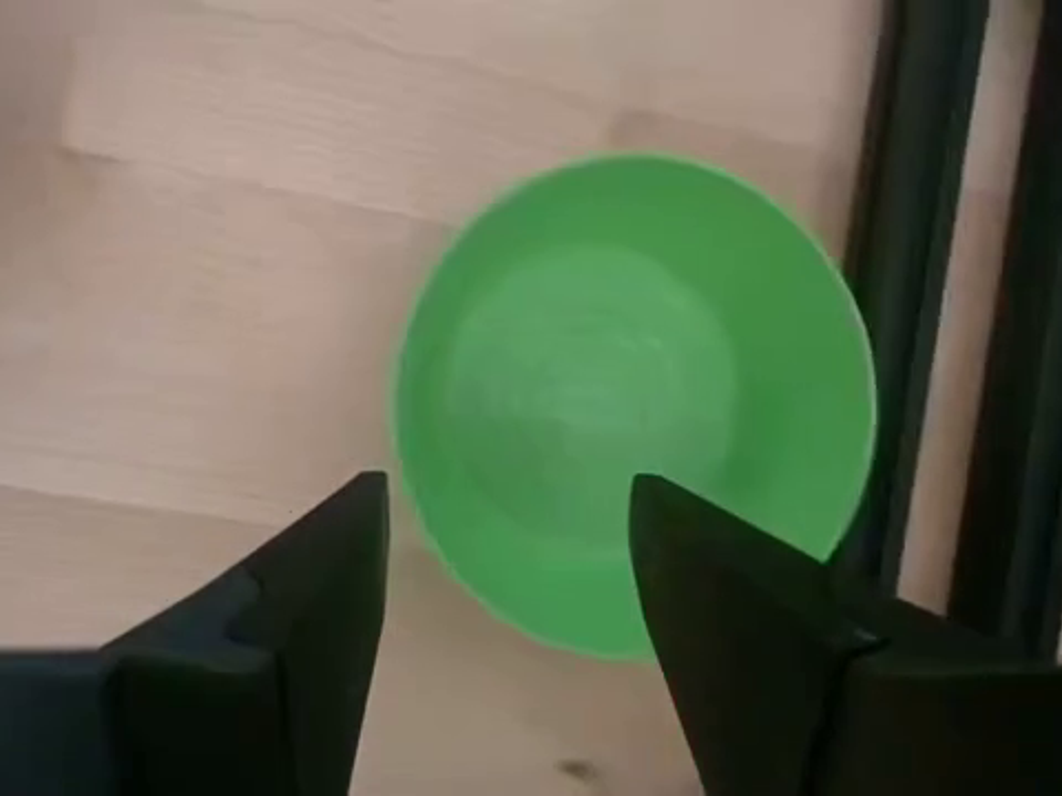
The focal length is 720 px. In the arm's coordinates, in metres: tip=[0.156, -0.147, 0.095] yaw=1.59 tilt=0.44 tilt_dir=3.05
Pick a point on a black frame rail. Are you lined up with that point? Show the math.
Black frame rail: at (1005, 310)
Spot straight below the gripper: (469, 489)
Error right in the picture ≈ 0.174 m
Error up in the picture ≈ 0.057 m
Picture right, in the arm's axes = (cos(yaw), sin(yaw)) = (cos(1.59), sin(1.59)) = (-0.019, 1.000)
Picture up, in the arm's axes = (-sin(yaw), cos(yaw)) = (-1.000, -0.019)
Move = error right · picture right + error up · picture up = 0.174 · (-0.019, 1.000) + 0.057 · (-1.000, -0.019) = (-0.060, 0.173) m
Target = tip + move = (0.156, -0.147) + (-0.060, 0.173) = (0.096, 0.026) m
Length of the move = √((-0.060)² + 0.173²) = 0.183 m
Lined up (within 0.02 m)? 0.183 ≥ 0.02, so no
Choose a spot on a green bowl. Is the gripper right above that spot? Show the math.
Green bowl: at (633, 399)
Spot straight below the gripper: (469, 489)
Error right in the picture ≈ 0.050 m
Error up in the picture ≈ 0.027 m
Picture right, in the arm's axes = (cos(yaw), sin(yaw)) = (cos(1.59), sin(1.59)) = (-0.019, 1.000)
Picture up, in the arm's axes = (-sin(yaw), cos(yaw)) = (-1.000, -0.019)
Move = error right · picture right + error up · picture up = 0.050 · (-0.019, 1.000) + 0.027 · (-1.000, -0.019) = (-0.028, 0.049) m
Target = tip + move = (0.156, -0.147) + (-0.028, 0.049) = (0.128, -0.098) m
Length of the move = √((-0.028)² + 0.049²) = 0.056 m
Lined up (within 0.02 m)? 0.056 ≥ 0.02, so no
